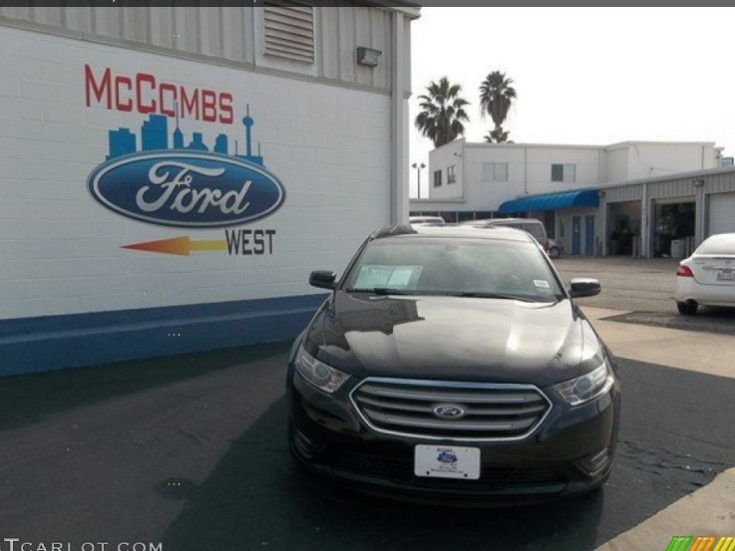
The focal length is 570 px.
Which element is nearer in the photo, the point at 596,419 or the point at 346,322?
the point at 596,419

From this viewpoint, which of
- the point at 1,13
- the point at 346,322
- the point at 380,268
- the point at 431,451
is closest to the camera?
the point at 431,451

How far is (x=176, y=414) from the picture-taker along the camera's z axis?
4.65m

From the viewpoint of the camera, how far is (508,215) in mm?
36460

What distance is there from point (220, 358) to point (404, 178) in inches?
159

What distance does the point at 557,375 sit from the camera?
282 centimetres

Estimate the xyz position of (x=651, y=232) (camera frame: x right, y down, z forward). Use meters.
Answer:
(13.63, -2.05, 27.38)

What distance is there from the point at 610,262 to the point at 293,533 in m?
24.7

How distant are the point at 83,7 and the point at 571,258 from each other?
88.9 ft

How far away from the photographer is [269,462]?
372 centimetres

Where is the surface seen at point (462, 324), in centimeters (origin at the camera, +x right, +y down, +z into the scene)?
(55, 28, 328)

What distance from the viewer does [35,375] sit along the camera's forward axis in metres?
5.70

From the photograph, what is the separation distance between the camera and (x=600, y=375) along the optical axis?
2986mm

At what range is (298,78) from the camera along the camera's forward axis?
7.67 metres

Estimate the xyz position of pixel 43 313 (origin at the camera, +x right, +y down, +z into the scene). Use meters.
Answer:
(-3.35, 0.39, 5.90)

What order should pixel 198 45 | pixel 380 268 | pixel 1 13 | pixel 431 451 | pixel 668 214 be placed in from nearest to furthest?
pixel 431 451 < pixel 380 268 < pixel 1 13 < pixel 198 45 < pixel 668 214

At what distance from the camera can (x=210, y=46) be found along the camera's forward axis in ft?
22.6

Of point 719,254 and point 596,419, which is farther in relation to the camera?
point 719,254

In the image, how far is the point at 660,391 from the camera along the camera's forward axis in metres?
5.38

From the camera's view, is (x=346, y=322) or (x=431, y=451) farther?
(x=346, y=322)

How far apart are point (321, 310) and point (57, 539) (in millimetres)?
1947

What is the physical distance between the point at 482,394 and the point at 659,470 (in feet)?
5.95

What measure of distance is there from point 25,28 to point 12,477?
446cm
